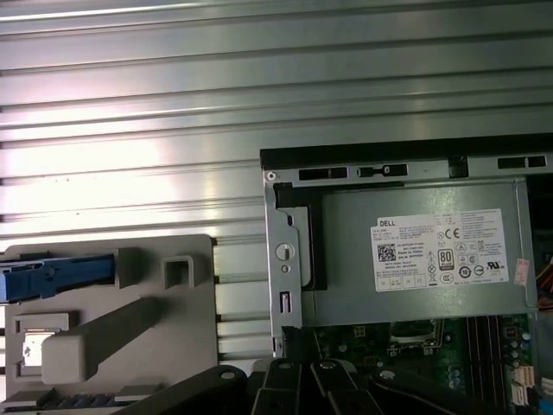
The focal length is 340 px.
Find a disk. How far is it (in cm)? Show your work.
Pixel: (57, 274)
Endpoints: (56, 259), (58, 293)
Span in the image = √((58 - 56)² + (293 - 259)²) = 34 px
Physical span ≈ 2.4 cm
Distance = focal length · physical span / span in the image = 340 · 2.4 / 34 = 24.0 cm
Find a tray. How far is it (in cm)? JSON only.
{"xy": [130, 338], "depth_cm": 29.2}
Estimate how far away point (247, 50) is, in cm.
36.7
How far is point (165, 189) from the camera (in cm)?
36.1
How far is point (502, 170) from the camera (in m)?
0.190
